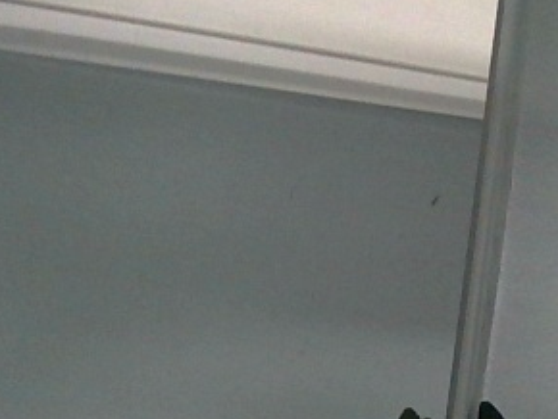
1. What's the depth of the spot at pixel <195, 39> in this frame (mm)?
865
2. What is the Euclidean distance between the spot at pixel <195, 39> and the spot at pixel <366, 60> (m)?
0.188
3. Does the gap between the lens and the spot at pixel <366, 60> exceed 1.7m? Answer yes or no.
No.
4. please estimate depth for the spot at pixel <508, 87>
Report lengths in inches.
4.8
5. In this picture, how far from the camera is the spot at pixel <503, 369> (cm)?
11.6
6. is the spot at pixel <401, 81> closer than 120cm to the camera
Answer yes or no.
Yes.
